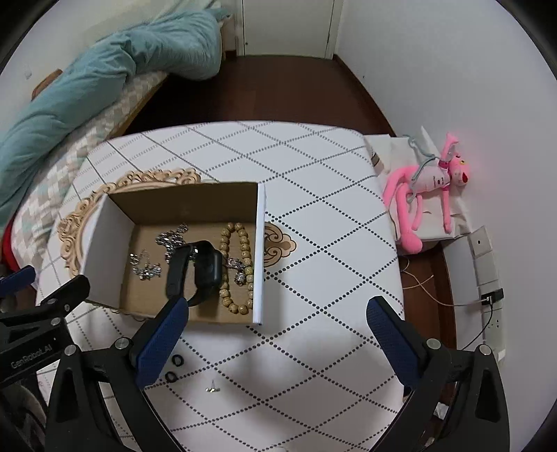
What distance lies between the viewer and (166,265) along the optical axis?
223 millimetres

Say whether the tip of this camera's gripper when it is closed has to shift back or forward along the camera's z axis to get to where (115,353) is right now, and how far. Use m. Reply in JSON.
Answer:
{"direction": "back", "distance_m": 0.075}

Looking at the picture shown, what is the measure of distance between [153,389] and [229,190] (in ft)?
0.77

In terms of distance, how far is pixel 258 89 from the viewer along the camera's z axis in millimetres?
1176

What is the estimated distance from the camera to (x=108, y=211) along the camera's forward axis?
0.607 ft

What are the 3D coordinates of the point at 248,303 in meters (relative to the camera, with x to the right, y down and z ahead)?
(-0.029, 0.067, 0.206)

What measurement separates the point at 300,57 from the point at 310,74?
1.636 feet

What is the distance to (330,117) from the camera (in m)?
1.07

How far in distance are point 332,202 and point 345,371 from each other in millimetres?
204

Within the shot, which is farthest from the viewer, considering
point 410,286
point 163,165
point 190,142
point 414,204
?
point 410,286

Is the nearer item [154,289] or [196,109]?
[154,289]

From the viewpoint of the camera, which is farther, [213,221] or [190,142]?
[190,142]

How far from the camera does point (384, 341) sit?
0.265 ft

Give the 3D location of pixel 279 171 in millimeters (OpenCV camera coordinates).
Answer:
(3, -89, 286)

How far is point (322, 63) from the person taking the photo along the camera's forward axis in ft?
4.86

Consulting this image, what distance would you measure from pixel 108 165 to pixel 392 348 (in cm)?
46.3

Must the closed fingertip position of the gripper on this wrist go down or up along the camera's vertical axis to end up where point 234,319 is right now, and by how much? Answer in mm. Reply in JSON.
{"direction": "down", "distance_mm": 47}

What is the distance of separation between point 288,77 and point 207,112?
0.72 m

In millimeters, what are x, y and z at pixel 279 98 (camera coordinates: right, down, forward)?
(12, -846, 1128)

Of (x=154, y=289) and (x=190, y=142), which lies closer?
(x=154, y=289)

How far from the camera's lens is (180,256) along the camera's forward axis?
177 millimetres

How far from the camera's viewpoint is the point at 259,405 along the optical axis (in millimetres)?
166

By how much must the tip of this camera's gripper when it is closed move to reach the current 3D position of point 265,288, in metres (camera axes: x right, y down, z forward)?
(-0.014, 0.018, 0.091)

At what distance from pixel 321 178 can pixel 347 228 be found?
8.1 centimetres

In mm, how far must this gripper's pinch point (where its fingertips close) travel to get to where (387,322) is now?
68

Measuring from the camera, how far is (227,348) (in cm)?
19.2

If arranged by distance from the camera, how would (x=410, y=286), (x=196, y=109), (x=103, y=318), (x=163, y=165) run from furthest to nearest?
1. (x=196, y=109)
2. (x=410, y=286)
3. (x=163, y=165)
4. (x=103, y=318)
